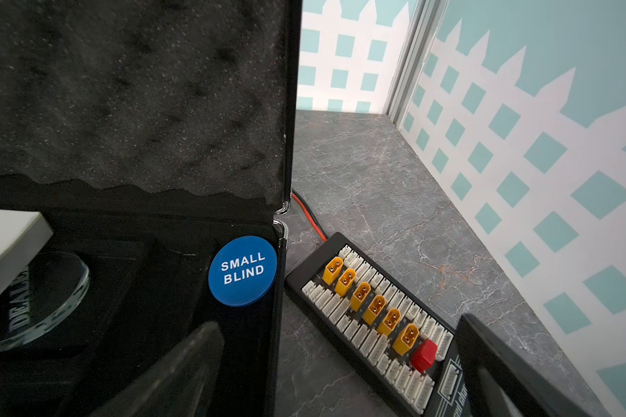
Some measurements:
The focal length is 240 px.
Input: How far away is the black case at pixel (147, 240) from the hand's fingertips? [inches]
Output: 7 in
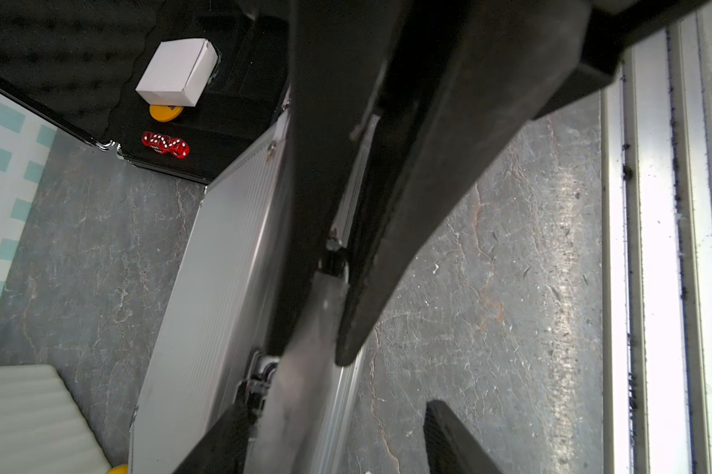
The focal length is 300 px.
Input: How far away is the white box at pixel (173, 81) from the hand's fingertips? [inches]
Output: 15 in
